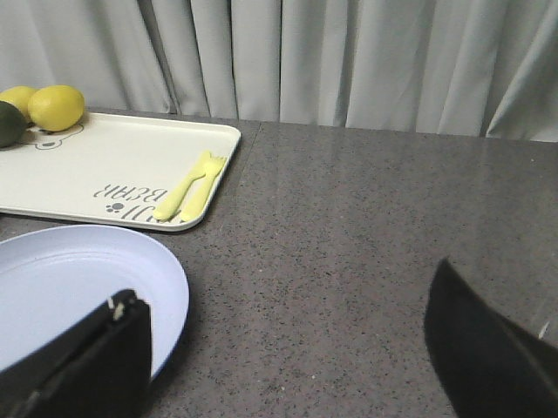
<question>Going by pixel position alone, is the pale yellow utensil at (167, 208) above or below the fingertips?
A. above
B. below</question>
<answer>A</answer>
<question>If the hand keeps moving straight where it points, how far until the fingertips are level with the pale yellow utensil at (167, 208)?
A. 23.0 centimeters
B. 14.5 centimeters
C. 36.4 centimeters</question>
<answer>C</answer>
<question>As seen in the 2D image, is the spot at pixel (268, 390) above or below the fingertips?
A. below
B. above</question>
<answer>A</answer>
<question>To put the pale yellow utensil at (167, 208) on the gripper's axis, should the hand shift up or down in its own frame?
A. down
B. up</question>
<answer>A</answer>
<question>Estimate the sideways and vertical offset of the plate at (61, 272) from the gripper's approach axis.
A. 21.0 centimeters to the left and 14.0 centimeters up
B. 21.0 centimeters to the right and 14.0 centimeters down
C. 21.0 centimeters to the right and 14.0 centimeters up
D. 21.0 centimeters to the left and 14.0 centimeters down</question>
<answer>D</answer>
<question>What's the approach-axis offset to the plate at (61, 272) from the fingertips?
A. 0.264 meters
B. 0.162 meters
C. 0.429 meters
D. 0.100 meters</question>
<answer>A</answer>
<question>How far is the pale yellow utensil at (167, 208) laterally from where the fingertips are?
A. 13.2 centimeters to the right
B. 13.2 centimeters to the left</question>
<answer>B</answer>
